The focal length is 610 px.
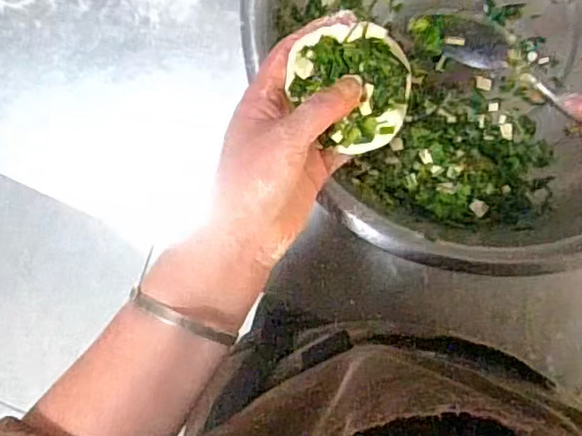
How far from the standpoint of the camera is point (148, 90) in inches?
21.16

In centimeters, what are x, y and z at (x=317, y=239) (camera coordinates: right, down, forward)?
(2.3, 1.8, 52.6)

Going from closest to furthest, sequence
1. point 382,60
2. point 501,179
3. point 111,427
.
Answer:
point 111,427 → point 382,60 → point 501,179

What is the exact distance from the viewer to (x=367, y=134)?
343 mm

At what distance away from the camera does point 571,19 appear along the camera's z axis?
0.476 metres

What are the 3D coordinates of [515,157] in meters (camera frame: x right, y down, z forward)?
(0.181, -0.049, 0.488)

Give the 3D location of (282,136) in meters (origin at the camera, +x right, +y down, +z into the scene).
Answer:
(-0.004, -0.042, 0.312)

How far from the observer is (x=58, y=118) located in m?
0.549

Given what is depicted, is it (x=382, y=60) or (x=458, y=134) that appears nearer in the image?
(x=382, y=60)

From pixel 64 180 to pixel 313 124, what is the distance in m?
0.326

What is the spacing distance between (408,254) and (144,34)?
29.7 cm

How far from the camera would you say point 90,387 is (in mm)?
301

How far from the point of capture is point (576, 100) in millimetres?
311

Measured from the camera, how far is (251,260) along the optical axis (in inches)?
12.66

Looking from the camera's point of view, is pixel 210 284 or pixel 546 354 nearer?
pixel 210 284

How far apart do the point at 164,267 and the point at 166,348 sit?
40 millimetres

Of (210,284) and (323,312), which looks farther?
(323,312)

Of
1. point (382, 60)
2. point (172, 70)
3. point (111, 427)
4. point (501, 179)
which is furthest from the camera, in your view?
point (172, 70)

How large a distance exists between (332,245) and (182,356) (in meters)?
0.239

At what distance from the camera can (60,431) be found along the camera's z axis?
0.288 m

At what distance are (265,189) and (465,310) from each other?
284 mm

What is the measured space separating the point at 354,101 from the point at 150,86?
269 millimetres

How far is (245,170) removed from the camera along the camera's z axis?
311mm
